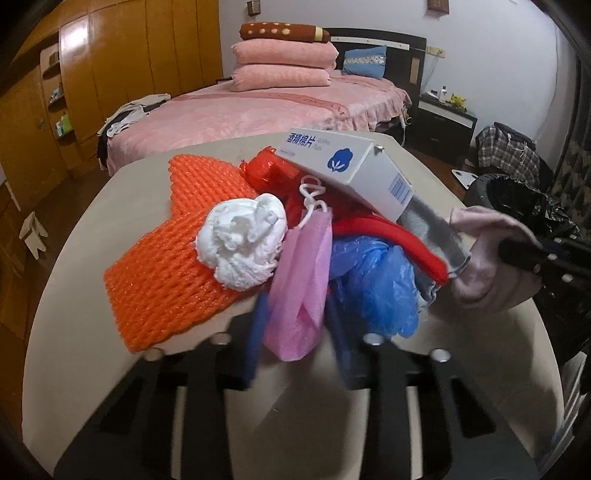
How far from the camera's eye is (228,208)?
130mm

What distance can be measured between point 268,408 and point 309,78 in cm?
147.7

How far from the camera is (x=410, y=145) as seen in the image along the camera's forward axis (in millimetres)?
1594

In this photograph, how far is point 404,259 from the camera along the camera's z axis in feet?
0.36

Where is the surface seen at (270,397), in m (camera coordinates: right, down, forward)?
(-0.016, 0.091, 0.111)

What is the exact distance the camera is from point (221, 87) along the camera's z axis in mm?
1451

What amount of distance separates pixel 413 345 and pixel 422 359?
0.08m

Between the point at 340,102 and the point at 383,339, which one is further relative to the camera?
the point at 340,102

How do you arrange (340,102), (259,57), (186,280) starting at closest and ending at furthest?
(186,280) < (340,102) < (259,57)

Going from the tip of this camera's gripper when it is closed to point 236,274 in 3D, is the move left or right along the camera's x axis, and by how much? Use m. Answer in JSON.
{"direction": "left", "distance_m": 0.035}

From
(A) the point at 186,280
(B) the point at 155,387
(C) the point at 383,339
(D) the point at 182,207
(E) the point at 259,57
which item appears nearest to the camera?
(B) the point at 155,387

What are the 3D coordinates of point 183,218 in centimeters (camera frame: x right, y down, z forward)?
(-8.0, -1.7, 14.5)

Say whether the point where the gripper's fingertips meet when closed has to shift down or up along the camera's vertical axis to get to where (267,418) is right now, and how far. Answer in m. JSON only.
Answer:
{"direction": "down", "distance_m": 0.067}

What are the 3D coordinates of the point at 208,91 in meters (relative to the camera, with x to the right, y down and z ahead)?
(-0.673, -1.147, 1.352)

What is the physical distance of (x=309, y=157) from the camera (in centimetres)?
14.4

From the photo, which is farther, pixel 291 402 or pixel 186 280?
pixel 186 280

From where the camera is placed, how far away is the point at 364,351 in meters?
0.07

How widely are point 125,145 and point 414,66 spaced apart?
2.18m

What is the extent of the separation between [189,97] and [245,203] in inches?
67.30

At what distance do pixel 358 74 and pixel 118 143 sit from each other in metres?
1.82

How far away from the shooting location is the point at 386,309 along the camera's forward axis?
0.10 metres

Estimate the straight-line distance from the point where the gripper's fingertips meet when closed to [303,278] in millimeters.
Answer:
23

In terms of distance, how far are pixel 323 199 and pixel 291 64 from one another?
1386 mm

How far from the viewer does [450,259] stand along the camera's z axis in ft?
0.42

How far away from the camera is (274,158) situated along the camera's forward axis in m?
0.23

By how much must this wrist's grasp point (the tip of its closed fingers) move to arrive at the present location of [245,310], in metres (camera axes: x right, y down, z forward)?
(-0.037, 0.013, 0.022)

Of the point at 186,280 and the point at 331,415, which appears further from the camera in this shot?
the point at 186,280
